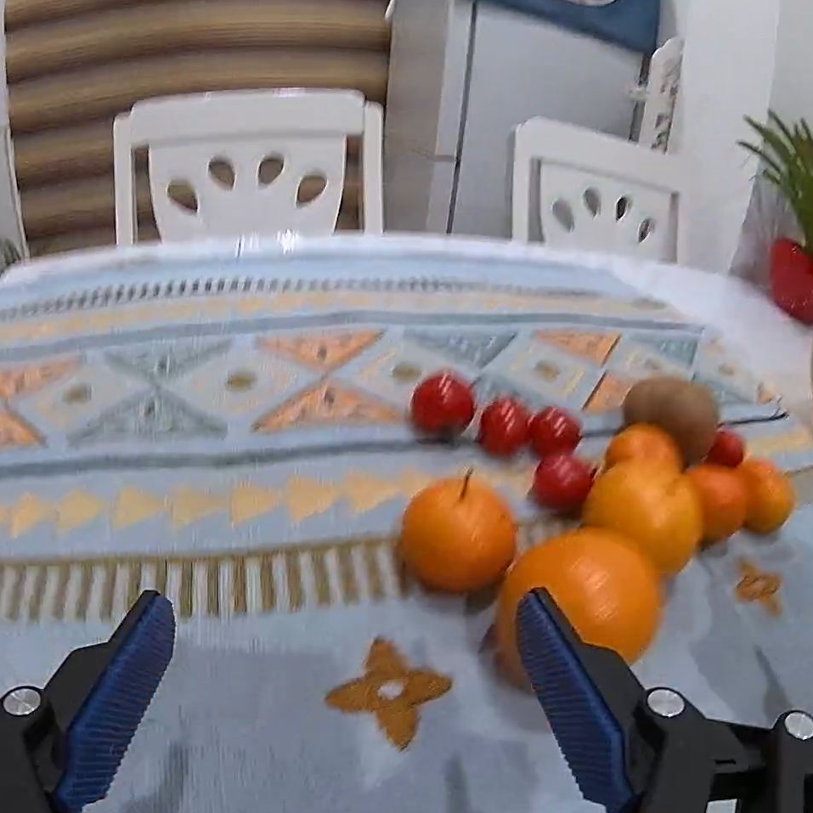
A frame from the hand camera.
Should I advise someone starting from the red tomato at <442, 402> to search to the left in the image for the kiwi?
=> No
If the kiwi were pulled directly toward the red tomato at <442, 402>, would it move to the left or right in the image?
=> Left
